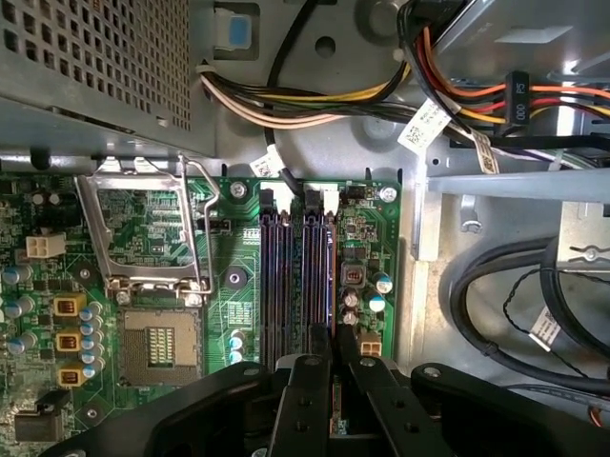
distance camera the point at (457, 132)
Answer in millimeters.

about 171 mm

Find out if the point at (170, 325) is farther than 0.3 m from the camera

no

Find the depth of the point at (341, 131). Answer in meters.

about 0.187 m

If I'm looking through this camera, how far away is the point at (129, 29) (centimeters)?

about 9.5 cm

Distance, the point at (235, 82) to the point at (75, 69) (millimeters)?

about 116 mm

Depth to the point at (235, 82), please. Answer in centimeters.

about 18.2 cm

